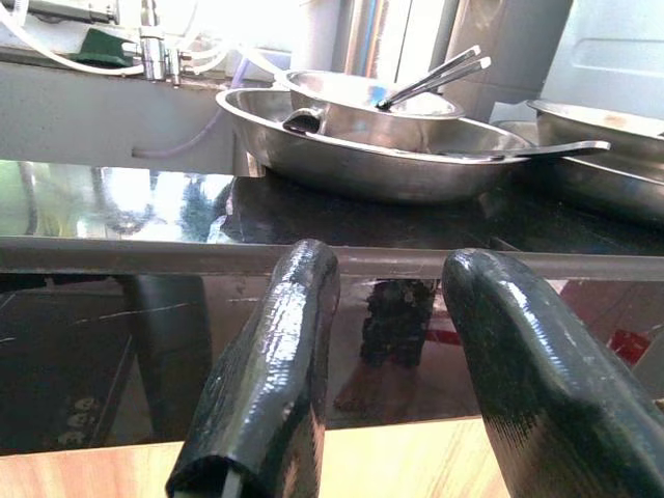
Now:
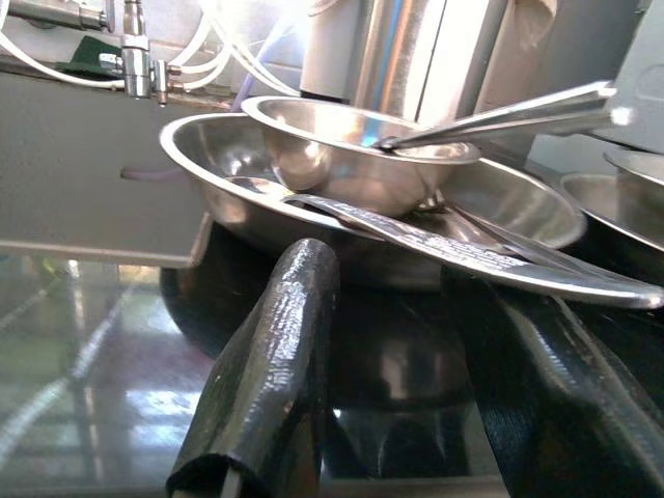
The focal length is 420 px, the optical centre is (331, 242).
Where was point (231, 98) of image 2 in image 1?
[227, 80]
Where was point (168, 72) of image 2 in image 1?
[180, 57]
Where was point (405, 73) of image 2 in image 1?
[383, 51]
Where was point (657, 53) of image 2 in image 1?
[584, 29]
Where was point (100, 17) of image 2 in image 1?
[106, 11]
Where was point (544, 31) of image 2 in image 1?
[494, 13]
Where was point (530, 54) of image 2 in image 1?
[485, 32]
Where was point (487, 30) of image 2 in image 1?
[447, 14]
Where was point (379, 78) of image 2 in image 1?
[362, 56]
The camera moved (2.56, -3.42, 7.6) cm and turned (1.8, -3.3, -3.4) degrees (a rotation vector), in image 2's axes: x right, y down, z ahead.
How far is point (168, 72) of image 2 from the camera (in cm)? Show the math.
Match in image 1: (180, 57)
Lens distortion: small
Corrected for the turn = (180, 57) rotated by (-1.8, 3.3, 3.4) degrees = (219, 68)
Parallax in x = 219 - 168 = 51 px
Pixels from centre = 219 - 331 = -112 px
Depth = (focal length * move right - pixels from centre * move ahead) / parallax = (420 * 2.56 - (-112) * 7.6) / 51 = (1075.2 - (-851.2)) / 51 = 1926.4 / 51 = 37.8 cm
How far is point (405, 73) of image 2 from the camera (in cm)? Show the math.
Match in image 1: (383, 51)
Lens distortion: small
Corrected for the turn = (383, 51) rotated by (-1.8, 3.3, 3.4) degrees = (418, 69)
Parallax in x = 418 - 405 = 13 px
Pixels from centre = 418 - 331 = 87 px
Depth = (focal length * move right - pixels from centre * move ahead) / parallax = (420 * 2.56 - 87 * 7.6) / 13 = (1075.2 - 661.2) / 13 = 414 / 13 = 31.8 cm
